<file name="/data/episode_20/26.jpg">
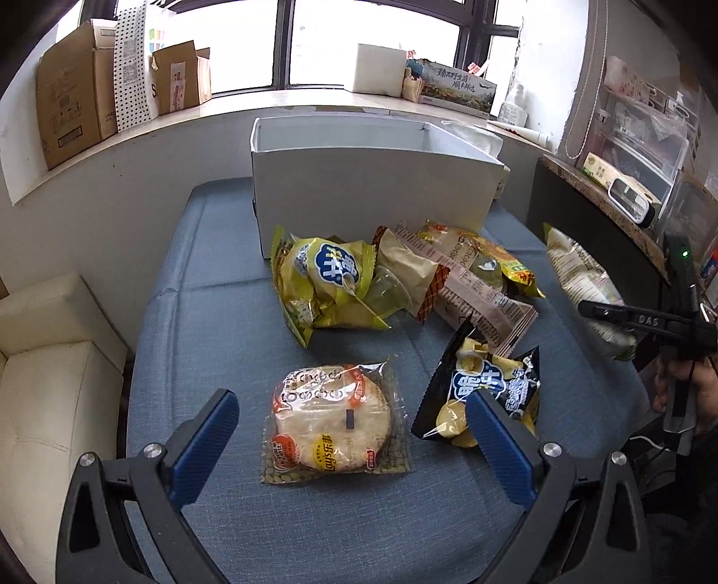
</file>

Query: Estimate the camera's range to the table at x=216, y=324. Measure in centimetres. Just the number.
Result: 22.3
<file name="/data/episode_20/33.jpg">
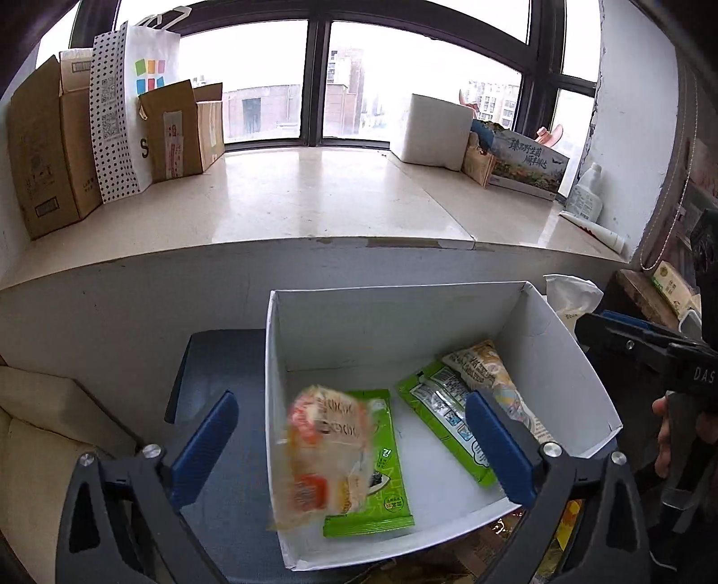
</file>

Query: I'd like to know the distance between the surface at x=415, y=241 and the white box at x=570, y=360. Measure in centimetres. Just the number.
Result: 22.2
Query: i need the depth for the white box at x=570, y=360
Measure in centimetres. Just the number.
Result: 22.0
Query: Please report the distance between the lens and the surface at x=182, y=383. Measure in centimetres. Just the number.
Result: 28.0
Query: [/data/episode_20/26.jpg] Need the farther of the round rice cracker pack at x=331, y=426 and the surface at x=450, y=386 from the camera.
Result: surface at x=450, y=386
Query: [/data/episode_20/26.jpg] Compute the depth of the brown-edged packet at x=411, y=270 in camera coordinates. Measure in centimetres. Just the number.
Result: 22.9
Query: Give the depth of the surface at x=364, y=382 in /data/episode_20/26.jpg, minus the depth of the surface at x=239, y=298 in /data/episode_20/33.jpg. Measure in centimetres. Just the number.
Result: -12.8
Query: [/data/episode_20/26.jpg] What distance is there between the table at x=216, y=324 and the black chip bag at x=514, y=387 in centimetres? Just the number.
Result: 24.7
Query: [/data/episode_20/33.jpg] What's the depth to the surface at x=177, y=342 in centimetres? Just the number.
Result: 33.9
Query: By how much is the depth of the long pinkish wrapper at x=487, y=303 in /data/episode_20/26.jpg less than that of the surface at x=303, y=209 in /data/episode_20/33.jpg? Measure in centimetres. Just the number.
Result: 11.6
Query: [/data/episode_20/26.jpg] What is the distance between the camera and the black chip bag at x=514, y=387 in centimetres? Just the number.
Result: 16.7
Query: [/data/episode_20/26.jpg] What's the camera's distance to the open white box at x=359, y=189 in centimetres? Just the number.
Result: 25.3
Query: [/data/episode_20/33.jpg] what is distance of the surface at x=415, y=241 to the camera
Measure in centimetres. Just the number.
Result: 30.6
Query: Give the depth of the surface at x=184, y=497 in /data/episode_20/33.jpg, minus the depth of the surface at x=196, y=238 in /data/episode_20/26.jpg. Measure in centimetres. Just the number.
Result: -24.7
